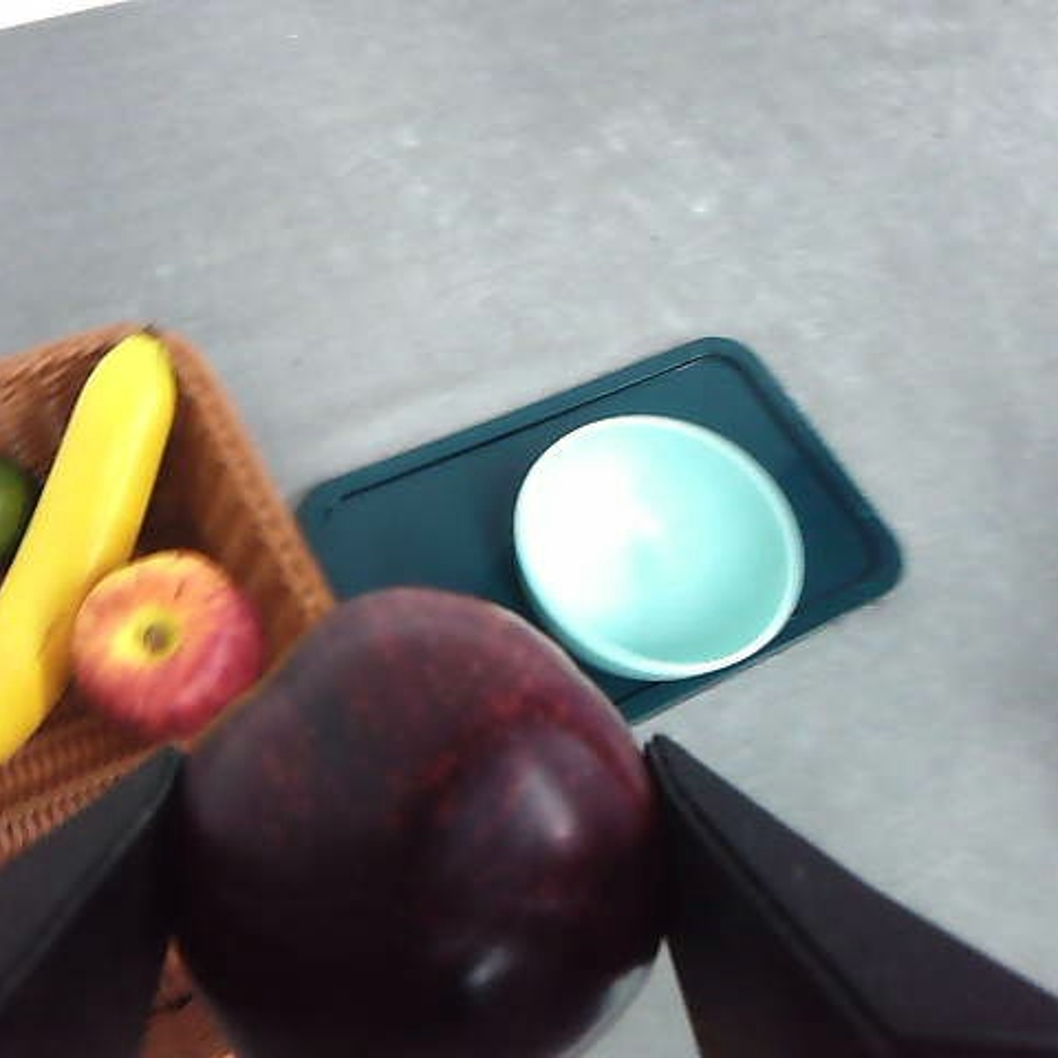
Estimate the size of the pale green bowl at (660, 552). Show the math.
Real span ≈ 12.2 cm
Opposite edges: (522, 579), (792, 512)
Apparent span = √((792 - 522)² + (579 - 512)²) = 278 px
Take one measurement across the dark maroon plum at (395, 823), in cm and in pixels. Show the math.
Real span ≈ 5.1 cm
Opposite edges: (177, 823), (657, 823)
Apparent span = 657 - 177 = 480 px
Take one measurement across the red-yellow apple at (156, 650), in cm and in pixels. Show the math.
Real span ≈ 6.3 cm
Opposite edges: (97, 706), (230, 583)
Apparent span = √((230 - 97)² + (706 - 583)²) = 181 px
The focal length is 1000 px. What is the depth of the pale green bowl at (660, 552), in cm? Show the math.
Depth = focal length × real span / apparent span = 1000 × 12.2 / 278 = 43.9 cm
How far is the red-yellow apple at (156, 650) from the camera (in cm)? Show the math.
Depth = focal length × real span / apparent span = 1000 × 6.3 / 181 = 34.8 cm
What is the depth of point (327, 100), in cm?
60.4
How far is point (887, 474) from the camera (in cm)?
52.4
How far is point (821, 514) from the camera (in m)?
0.507
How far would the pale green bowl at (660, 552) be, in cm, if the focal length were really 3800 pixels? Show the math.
Depth = focal length × real span / apparent span = 3800 × 12.2 / 278 = 166.8 cm
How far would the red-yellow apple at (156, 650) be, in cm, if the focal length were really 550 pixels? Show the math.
Depth = focal length × real span / apparent span = 550 × 6.3 / 181 = 19.1 cm
